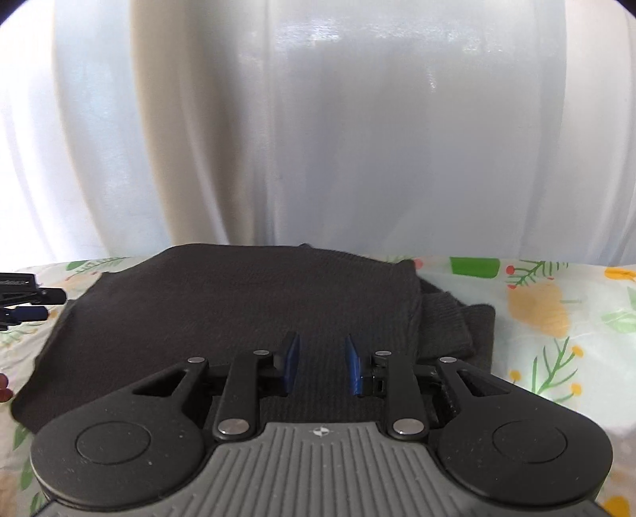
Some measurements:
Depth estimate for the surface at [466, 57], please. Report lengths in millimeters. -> 224 millimeters, roughly.
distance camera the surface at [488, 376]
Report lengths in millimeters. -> It's about 75 millimeters away.
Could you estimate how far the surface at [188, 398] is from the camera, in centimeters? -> Maybe 6.5 centimeters.
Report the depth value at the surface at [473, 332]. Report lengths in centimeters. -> 19.2 centimeters.
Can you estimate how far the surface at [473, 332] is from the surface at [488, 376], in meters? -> The distance is about 0.133 meters.
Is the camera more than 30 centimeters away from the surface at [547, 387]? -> No.
